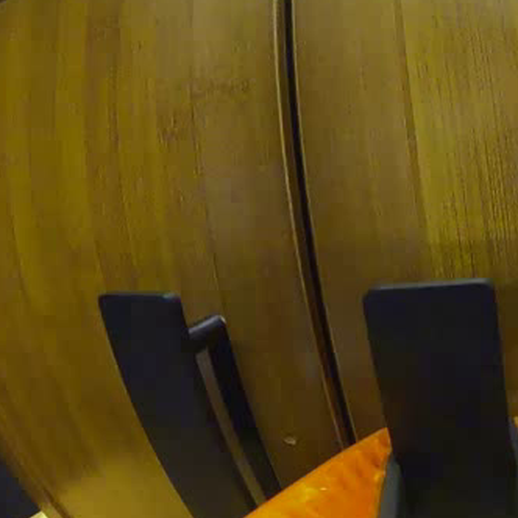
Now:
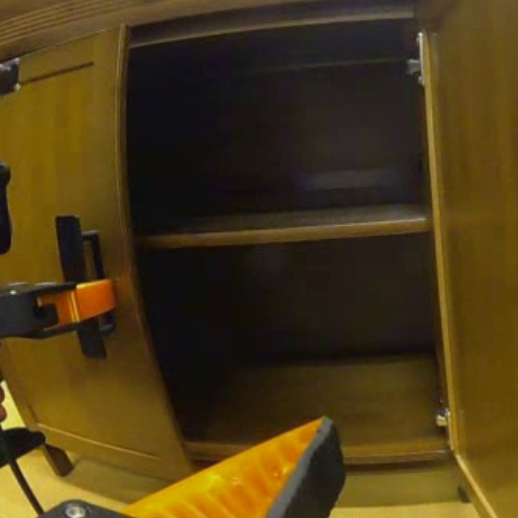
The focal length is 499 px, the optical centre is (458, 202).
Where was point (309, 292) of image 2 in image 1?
hidden
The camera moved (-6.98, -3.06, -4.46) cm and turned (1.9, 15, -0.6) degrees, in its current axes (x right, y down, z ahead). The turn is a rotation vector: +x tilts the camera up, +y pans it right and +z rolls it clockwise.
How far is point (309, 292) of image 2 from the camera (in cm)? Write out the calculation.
In image 1: hidden, so can't triangulate
Estimated depth ≈ 76.9 cm
